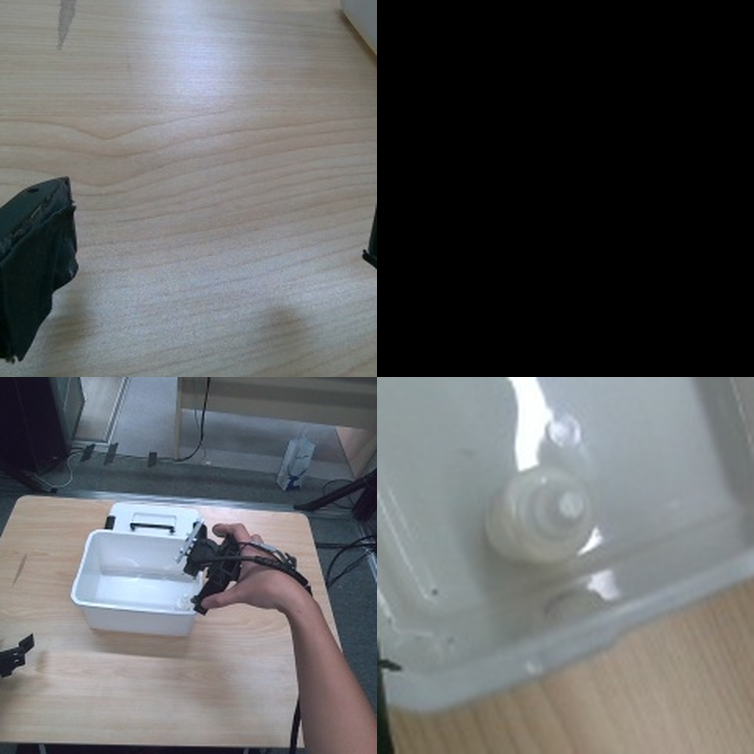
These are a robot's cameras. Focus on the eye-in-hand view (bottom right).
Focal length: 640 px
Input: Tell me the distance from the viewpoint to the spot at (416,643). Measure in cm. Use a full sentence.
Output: Seen from the camera, the spot at (416,643) lies at a depth of 24.0cm.
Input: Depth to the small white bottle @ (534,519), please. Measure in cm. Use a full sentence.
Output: Looking through the camera, the small white bottle @ (534,519) is about 24.4cm away.
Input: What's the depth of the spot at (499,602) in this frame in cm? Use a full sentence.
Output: The camera's distance to the spot at (499,602) comes out to 24.7cm.
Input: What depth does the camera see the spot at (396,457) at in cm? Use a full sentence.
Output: Seen from the camera, the spot at (396,457) lies at a depth of 24.4cm.
